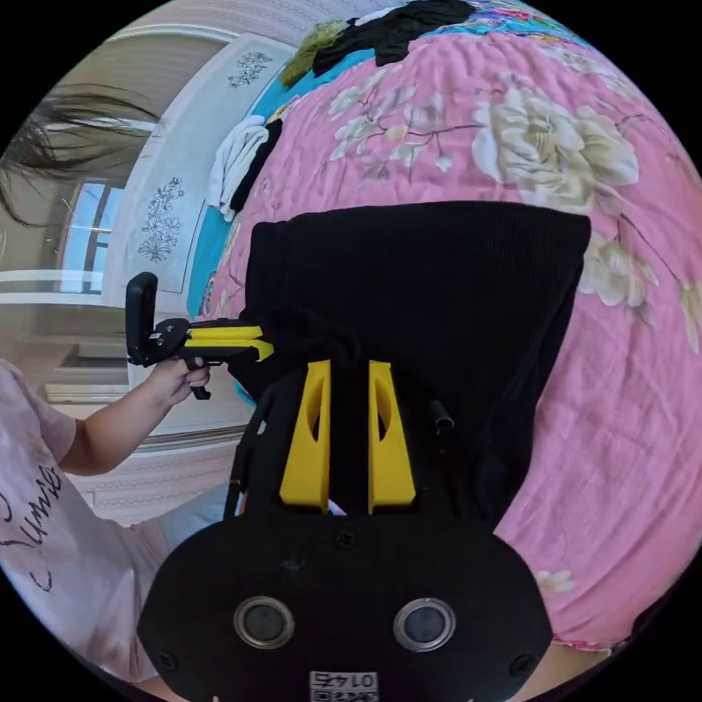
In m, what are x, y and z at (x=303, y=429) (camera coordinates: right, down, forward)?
(-0.017, 0.029, 0.078)

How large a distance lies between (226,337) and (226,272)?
33.9 centimetres

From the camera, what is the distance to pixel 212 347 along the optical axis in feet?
0.637

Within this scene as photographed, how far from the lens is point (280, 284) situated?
24.3 centimetres

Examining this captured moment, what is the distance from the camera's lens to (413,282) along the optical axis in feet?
0.474

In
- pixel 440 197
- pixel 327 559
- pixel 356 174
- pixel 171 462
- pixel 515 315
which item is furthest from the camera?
pixel 171 462

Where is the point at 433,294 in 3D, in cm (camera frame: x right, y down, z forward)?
(5.3, -3.6, 13.6)

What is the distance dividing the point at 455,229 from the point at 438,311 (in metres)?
0.056

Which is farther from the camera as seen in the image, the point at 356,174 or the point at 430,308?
the point at 356,174

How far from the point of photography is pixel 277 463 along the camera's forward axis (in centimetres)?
6.5

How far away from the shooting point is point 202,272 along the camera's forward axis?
68.6 cm

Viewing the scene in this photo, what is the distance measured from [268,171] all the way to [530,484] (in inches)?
23.74

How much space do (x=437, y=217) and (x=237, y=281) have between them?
1.277 ft

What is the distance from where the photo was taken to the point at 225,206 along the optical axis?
45.8 centimetres

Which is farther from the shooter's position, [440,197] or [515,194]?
[440,197]

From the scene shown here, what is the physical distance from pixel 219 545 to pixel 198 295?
0.910 meters

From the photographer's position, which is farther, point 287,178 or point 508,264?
point 287,178

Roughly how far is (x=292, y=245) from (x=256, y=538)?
250 mm

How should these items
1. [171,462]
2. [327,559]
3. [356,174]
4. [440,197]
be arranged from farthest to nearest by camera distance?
[171,462]
[356,174]
[440,197]
[327,559]

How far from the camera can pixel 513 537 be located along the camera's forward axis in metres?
0.093

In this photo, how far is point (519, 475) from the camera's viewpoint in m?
0.098

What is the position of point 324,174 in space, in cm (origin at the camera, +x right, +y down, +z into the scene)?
(-3.4, -23.6, 24.6)

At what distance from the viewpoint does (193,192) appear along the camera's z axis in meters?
0.670
